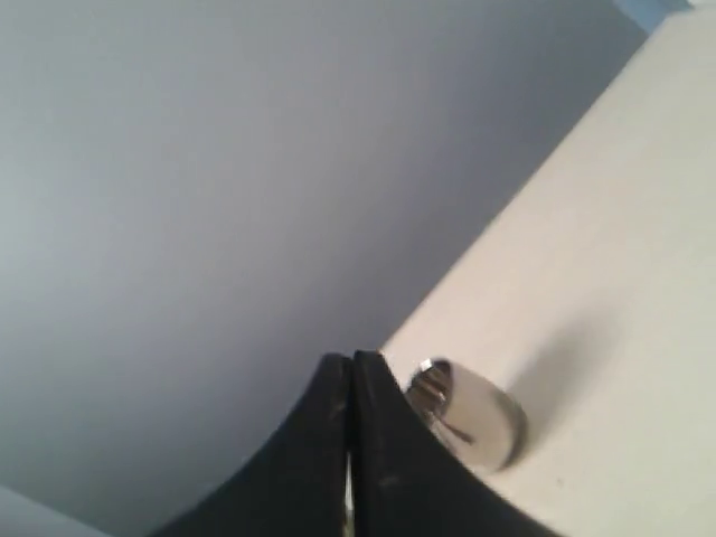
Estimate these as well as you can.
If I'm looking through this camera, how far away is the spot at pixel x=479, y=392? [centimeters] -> Estimated at 39.6 centimeters.
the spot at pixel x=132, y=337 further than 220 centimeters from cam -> No
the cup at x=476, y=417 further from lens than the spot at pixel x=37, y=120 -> No
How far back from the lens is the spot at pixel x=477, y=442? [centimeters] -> Close to 38.9 centimeters.
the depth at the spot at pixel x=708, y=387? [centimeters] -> That's 31.0 centimeters.
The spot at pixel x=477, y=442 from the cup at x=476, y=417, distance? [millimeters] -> They're about 18 millimeters apart.
